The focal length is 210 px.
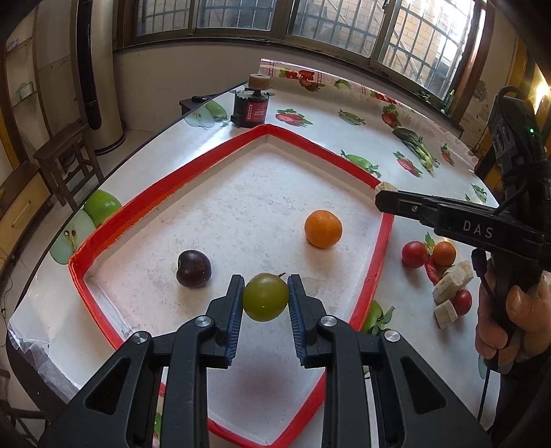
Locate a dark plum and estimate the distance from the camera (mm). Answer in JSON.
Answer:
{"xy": [194, 269], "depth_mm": 142}

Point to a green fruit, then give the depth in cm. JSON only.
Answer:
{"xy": [265, 297], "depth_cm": 10.5}

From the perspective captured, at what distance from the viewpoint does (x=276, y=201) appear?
8.92 inches

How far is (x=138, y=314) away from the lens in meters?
0.131

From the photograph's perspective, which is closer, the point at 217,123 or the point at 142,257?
the point at 142,257

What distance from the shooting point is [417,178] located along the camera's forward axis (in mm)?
343

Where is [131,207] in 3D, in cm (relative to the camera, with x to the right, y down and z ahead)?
(-11.7, -1.6, 15.9)

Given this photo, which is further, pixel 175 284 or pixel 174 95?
pixel 174 95

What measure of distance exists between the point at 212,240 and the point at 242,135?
0.477ft

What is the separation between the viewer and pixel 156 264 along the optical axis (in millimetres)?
160

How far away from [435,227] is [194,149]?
283 mm

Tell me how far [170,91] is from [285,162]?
1.591m

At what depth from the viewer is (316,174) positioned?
0.892ft

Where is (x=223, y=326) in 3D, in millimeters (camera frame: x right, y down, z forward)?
(-16, 39, 74)

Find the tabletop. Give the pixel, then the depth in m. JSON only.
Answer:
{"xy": [344, 114], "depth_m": 0.478}

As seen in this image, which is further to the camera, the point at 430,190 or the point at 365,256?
the point at 430,190

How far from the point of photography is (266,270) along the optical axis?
0.176 meters

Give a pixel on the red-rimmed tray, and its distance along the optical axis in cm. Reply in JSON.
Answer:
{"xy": [165, 193], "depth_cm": 18.9}

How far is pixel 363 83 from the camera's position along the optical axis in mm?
973

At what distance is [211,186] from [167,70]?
159.8cm

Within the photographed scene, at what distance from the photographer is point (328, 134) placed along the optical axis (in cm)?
36.7

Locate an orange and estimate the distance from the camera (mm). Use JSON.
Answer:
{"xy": [323, 228], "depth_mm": 180}
